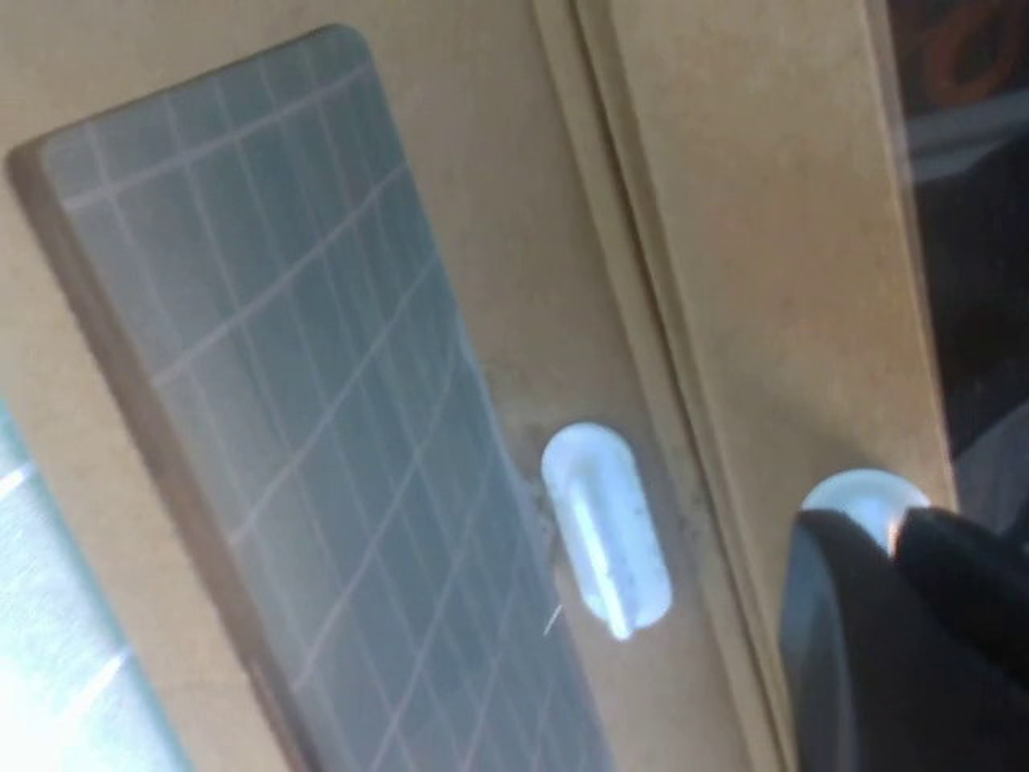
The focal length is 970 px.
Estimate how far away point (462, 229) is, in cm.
15.5
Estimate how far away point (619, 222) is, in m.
0.14
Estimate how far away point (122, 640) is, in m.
0.23
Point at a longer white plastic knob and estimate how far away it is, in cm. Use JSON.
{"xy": [603, 531], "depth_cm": 16.4}
